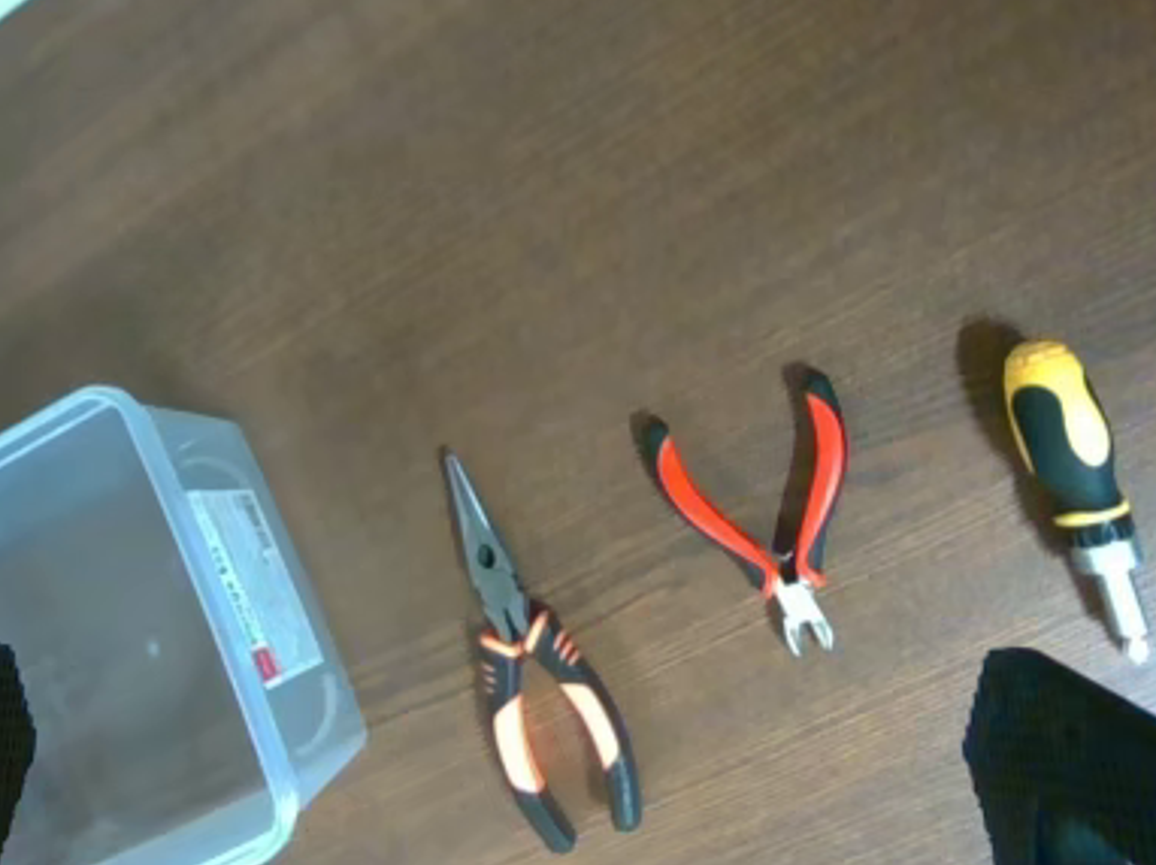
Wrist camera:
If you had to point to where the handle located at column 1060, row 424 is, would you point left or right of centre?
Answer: right
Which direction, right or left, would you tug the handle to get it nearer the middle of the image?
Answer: left
